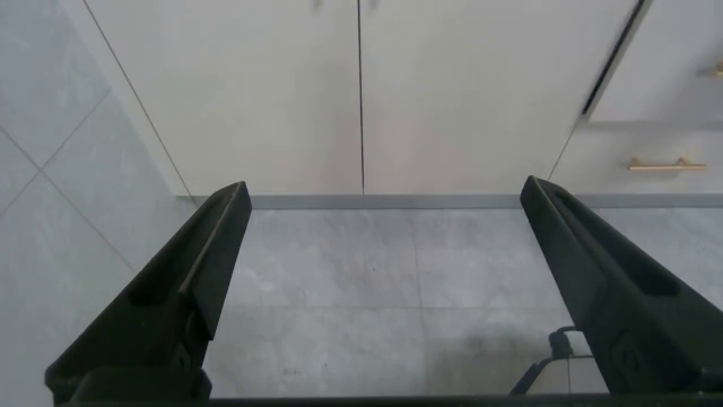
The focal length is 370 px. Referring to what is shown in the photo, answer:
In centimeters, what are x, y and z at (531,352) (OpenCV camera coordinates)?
(35.3, 30.4, 76.5)

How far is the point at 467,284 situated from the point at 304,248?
16.00 inches

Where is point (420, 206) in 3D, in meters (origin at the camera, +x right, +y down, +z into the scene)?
(0.161, -0.001, 1.010)

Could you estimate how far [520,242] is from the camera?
0.933 m

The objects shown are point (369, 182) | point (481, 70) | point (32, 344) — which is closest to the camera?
point (32, 344)

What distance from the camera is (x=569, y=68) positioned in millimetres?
629

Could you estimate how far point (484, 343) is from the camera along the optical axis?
0.776 meters

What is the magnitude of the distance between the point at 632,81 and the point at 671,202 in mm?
521

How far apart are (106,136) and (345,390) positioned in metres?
0.650

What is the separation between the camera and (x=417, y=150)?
0.777m

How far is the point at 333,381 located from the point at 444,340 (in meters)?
0.244

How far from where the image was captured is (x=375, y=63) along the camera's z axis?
0.626 meters

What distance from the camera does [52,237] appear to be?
0.538 metres

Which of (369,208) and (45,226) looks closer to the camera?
(45,226)

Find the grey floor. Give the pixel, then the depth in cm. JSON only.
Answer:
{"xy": [373, 295], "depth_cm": 84.7}

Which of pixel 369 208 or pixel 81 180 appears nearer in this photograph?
pixel 81 180

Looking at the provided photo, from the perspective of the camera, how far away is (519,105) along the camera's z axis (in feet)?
2.257

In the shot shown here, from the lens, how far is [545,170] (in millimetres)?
816
